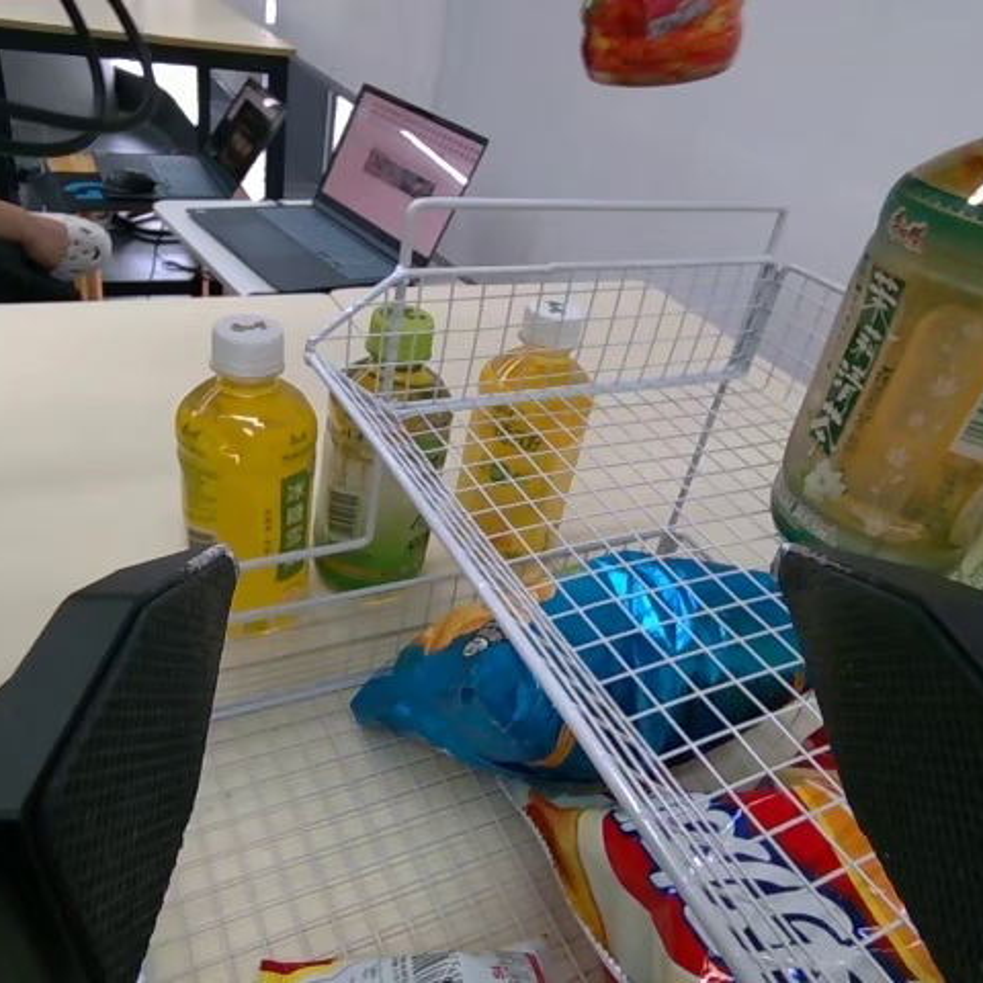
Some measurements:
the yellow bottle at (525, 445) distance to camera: 42.2cm
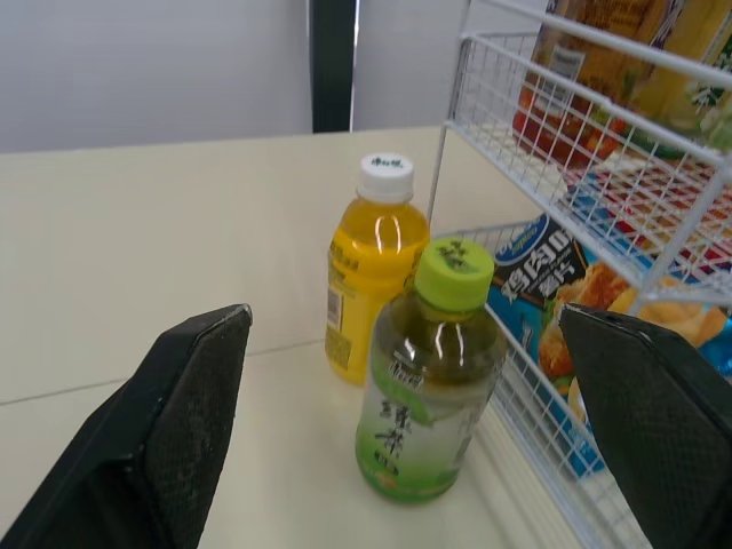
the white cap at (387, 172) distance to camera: 23.2cm
